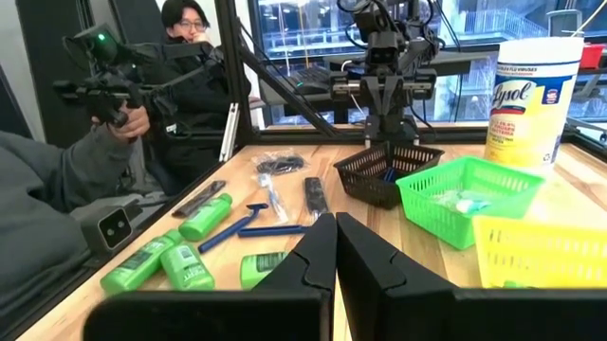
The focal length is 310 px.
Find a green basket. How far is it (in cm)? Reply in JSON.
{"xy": [467, 174], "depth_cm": 46.3}
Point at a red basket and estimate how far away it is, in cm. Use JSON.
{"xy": [589, 62], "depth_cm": 179.8}
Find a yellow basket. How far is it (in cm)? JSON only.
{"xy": [536, 255], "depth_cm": 29.2}
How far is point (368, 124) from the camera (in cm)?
76.3
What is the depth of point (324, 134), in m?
0.75
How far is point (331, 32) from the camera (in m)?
3.21
